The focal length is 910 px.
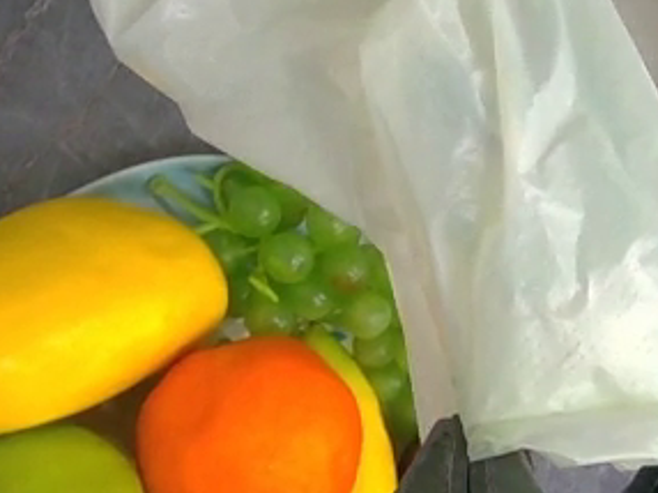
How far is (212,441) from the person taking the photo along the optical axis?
0.289 m

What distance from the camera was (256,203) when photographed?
334mm

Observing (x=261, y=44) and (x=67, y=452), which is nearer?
(x=261, y=44)

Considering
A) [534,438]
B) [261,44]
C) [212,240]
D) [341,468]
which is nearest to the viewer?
[534,438]

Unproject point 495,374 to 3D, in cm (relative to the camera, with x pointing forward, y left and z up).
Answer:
(13.1, -2.5, -1.9)

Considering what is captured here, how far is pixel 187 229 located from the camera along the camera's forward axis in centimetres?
32.0

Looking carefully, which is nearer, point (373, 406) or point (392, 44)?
point (392, 44)

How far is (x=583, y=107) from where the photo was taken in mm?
143

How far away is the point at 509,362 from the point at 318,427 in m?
0.178

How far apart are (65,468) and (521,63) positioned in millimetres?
198

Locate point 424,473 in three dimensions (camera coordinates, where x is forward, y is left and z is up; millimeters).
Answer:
(114, -12, -29)

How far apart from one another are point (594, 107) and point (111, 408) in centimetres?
22.1

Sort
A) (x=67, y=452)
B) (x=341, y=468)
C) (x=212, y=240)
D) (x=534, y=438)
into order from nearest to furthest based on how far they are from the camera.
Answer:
(x=534, y=438), (x=67, y=452), (x=341, y=468), (x=212, y=240)

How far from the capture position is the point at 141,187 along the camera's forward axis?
1.128ft

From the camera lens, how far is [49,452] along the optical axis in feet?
0.925

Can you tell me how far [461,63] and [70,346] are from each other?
0.580ft

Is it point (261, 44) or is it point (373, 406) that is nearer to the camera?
point (261, 44)

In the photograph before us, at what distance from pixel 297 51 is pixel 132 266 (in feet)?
0.487

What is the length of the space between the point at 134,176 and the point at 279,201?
0.052 metres

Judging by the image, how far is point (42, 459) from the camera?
279mm

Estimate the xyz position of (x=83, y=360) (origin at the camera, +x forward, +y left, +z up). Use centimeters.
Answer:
(28.4, 7.2, -3.5)

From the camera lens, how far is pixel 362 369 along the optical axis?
14.23 inches

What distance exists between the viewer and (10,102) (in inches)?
13.37
